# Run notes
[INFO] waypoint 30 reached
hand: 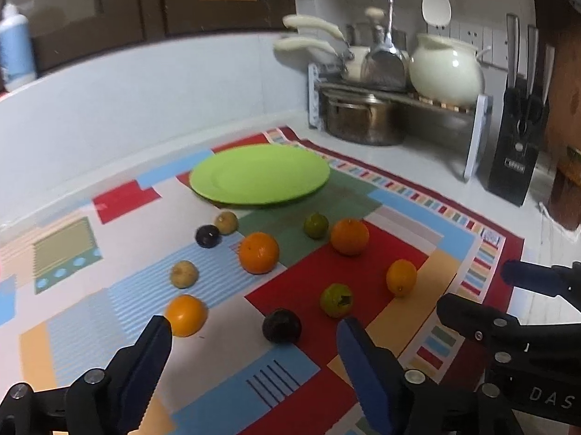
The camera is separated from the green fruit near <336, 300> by 0.223 m.
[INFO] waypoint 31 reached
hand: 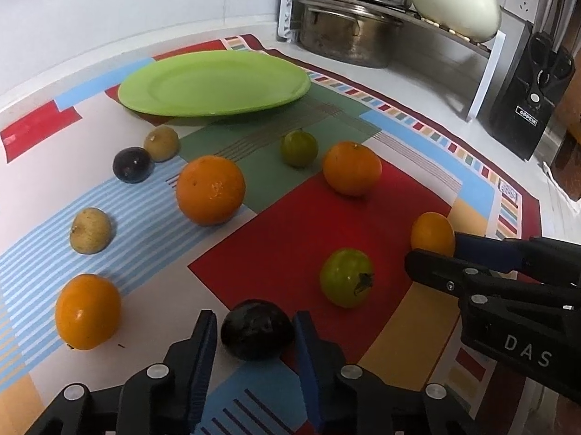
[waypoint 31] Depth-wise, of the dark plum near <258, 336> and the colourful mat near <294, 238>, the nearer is the dark plum.
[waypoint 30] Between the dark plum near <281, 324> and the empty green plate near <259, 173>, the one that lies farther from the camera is the empty green plate.
